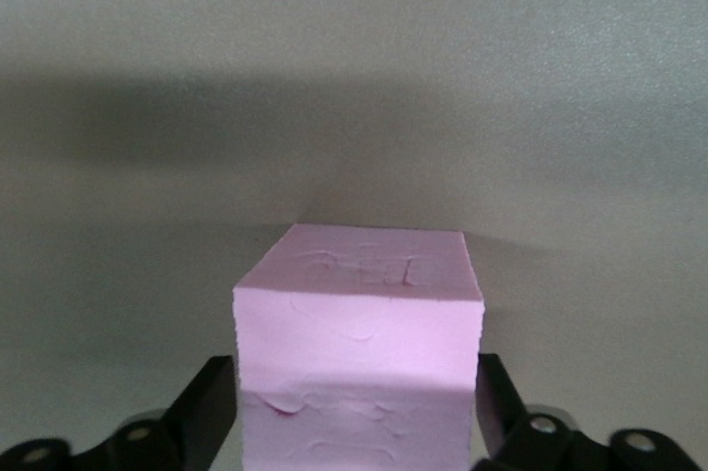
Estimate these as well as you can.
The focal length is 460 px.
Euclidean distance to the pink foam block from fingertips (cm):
6
